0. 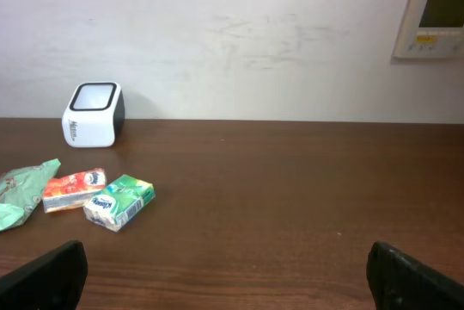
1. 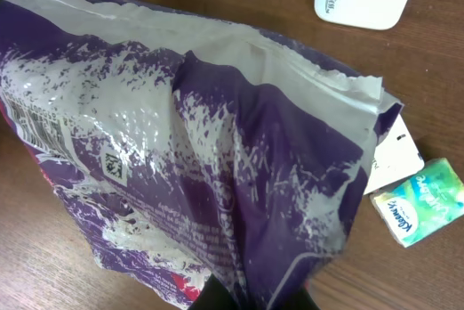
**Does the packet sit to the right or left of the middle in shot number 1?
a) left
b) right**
b)

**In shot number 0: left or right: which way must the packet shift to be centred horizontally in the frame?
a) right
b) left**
a)

